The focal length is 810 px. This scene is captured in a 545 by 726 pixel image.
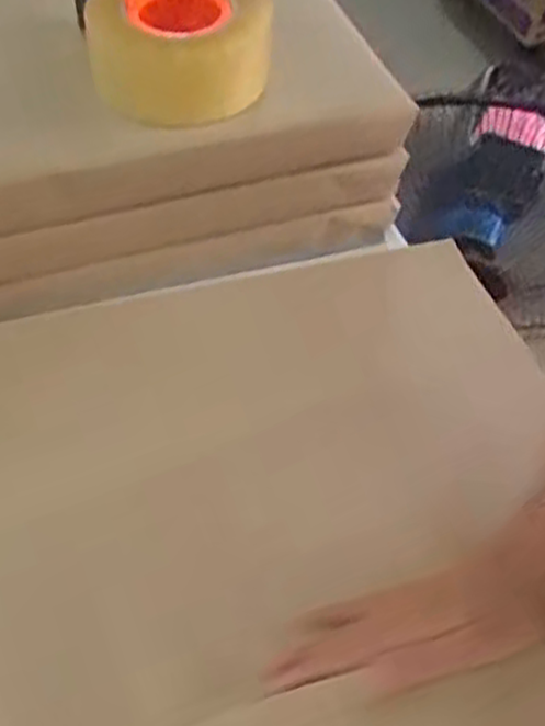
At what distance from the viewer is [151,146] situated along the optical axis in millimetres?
568

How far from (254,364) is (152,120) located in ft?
0.85

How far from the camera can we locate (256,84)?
0.60 metres

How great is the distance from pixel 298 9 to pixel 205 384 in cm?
34.0

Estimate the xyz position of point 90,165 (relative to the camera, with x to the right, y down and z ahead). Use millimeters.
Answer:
(-123, -130, 556)

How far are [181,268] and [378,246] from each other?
164mm

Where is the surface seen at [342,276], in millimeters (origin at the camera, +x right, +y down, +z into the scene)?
(62, -76, 772)

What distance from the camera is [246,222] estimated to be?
637 millimetres

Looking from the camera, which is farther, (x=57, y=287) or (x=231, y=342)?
(x=231, y=342)

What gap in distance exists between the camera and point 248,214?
2.074 feet

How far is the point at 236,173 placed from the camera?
1.974 feet

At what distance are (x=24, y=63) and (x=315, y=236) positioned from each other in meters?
0.38

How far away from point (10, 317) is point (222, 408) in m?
0.22

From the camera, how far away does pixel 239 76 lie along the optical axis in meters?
0.58

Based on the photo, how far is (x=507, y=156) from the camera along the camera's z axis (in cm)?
92.3

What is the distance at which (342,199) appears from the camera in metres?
0.65

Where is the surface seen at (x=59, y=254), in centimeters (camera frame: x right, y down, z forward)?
(-15.6, -7.8, 59.6)

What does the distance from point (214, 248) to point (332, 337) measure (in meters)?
0.19

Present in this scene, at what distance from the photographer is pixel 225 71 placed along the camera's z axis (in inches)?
22.59
